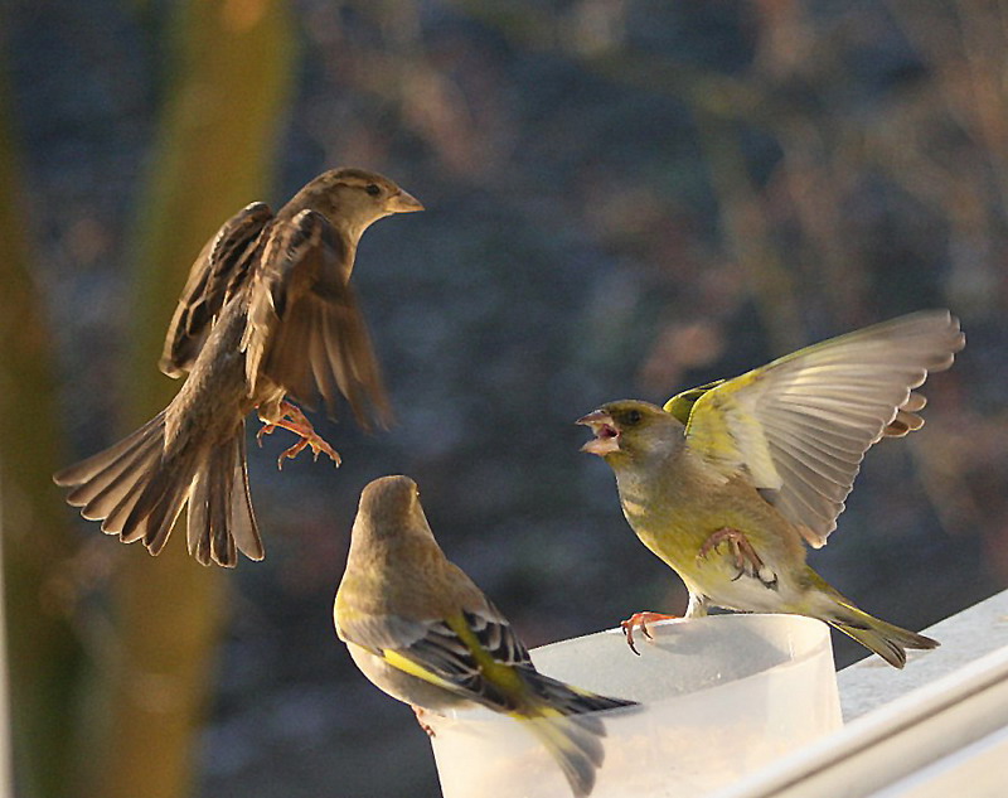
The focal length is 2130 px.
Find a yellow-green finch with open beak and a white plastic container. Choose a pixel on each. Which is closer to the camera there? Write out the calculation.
Yellow-green finch with open beak: pixel (771, 469), depth ≈ 73.7 cm
White plastic container: pixel (678, 717), depth ≈ 63.6 cm
Depths: 63.6 < 73.7
Closer to the camera: white plastic container
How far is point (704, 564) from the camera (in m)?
0.737
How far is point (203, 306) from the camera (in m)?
0.668
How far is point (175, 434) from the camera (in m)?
0.650
